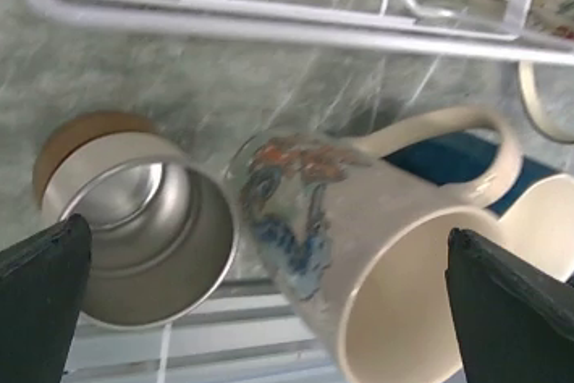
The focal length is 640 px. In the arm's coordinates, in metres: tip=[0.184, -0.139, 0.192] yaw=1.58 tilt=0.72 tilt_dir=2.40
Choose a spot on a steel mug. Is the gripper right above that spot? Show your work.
Steel mug: at (141, 231)
Going straight down, the gripper lands at: (79, 74)
Offset right in the picture ≈ 0.016 m
Offset up in the picture ≈ -0.077 m
Picture right, in the arm's axes = (cos(yaw), sin(yaw)) = (cos(1.58), sin(1.58)) = (-0.009, 1.000)
Picture up, in the arm's axes = (-sin(yaw), cos(yaw)) = (-1.000, -0.009)
Move = offset right * picture right + offset up * picture up = 0.016 * (-0.009, 1.000) + (-0.077) * (-1.000, -0.009) = (0.077, 0.017) m
New position = tip + move = (0.184, -0.139) + (0.077, 0.017) = (0.261, -0.122) m
Length of the move = sqrt(0.077^2 + 0.017^2) = 0.079 m
Lined up (within 0.02 m)? 0.079 >= 0.02, so no
